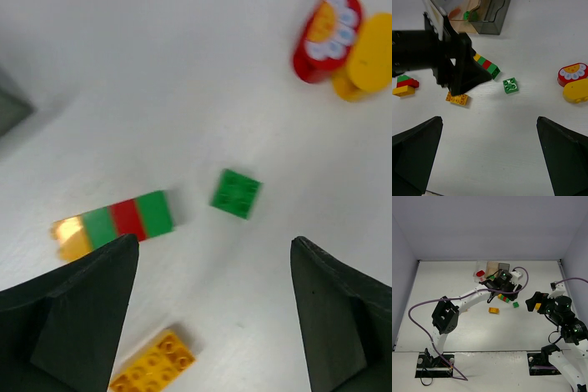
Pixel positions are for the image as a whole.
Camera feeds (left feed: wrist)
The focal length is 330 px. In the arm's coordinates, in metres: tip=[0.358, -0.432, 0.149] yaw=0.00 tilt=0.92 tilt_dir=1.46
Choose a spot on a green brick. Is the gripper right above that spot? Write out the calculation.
Green brick: at (236, 193)
Spot straight below the gripper: (195, 230)
Offset right in the picture ≈ 0.030 m
Offset up in the picture ≈ 0.030 m
Picture right, in the arm's axes = (cos(yaw), sin(yaw)) = (cos(0.00), sin(0.00)) = (1.000, 0.000)
Picture up, in the arm's axes = (-sin(yaw), cos(yaw)) = (0.000, 1.000)
Move = offset right * picture right + offset up * picture up = 0.030 * (1.000, 0.000) + 0.030 * (0.000, 1.000) = (0.030, 0.030) m
New position = tip + move = (0.358, -0.432) + (0.030, 0.030) = (0.388, -0.402) m
Distance to move = sqrt(0.030^2 + 0.030^2) = 0.042 m
Lined up (within 0.02 m)? 0.042 >= 0.02, so no
